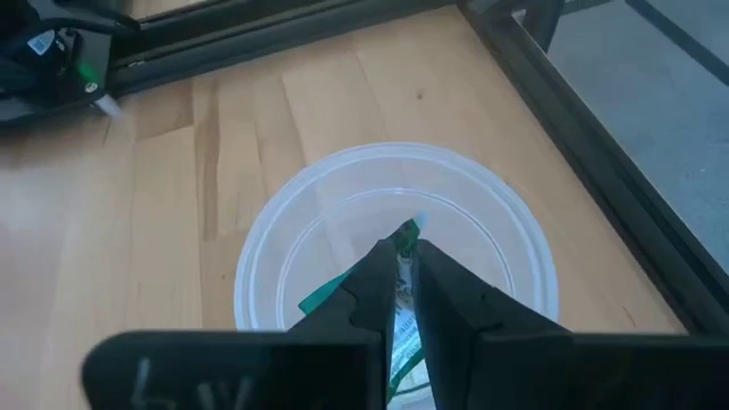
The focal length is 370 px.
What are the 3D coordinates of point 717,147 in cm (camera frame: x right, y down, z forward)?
(110.8, -17.6, 114.6)

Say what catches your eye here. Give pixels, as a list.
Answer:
- green-and-white packet [406, 237]

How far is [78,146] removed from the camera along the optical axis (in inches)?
11.60

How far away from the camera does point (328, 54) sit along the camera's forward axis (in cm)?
31.3

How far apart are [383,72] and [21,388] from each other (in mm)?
306

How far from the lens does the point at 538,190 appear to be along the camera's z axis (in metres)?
0.225

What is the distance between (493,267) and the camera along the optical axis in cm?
14.6

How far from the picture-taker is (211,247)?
0.233 meters

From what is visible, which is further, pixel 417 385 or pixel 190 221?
pixel 190 221

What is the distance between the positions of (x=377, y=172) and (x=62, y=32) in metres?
0.329

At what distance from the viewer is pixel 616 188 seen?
0.207 meters

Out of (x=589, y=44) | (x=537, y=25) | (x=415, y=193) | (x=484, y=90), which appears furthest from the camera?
(x=589, y=44)

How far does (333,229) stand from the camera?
0.170m

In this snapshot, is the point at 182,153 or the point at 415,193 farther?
the point at 182,153

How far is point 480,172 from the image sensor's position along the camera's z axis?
5.45 inches

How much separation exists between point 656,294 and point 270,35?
0.325m

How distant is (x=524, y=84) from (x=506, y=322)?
24.4cm

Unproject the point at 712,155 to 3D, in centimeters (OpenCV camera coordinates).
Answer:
(108.3, -15.0, 113.4)
